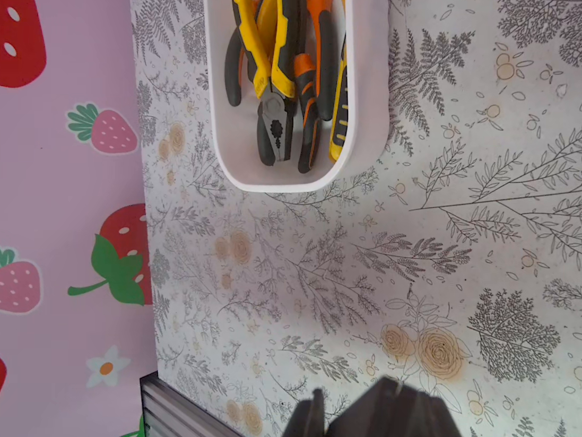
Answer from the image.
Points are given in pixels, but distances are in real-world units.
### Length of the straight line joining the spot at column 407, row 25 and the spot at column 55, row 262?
59.9 centimeters

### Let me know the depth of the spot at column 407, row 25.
26.3 centimeters

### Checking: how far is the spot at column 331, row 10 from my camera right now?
30.5 centimeters

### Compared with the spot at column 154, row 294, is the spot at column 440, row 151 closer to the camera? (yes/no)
yes

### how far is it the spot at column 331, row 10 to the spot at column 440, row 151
15.0 centimeters

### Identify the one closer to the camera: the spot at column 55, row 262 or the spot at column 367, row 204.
the spot at column 367, row 204

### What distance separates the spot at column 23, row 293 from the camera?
60.4 centimeters

